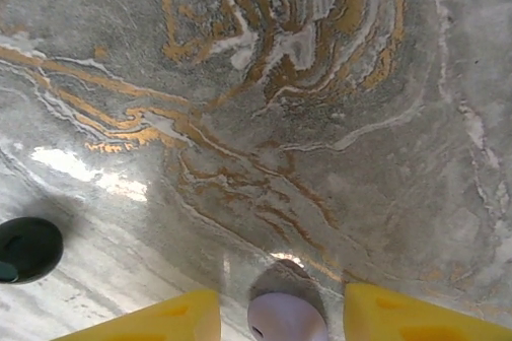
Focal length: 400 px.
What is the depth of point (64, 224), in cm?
9.1
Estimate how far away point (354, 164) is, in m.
0.087
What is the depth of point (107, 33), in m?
0.077
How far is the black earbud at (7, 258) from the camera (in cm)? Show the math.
Real span ≈ 1.3 cm
Opposite edges: (7, 221), (7, 283)
Apparent span = 283 - 221 = 62 px
Distance = focal length × real span / apparent span = 400 × 1.3 / 62 = 8.4 cm
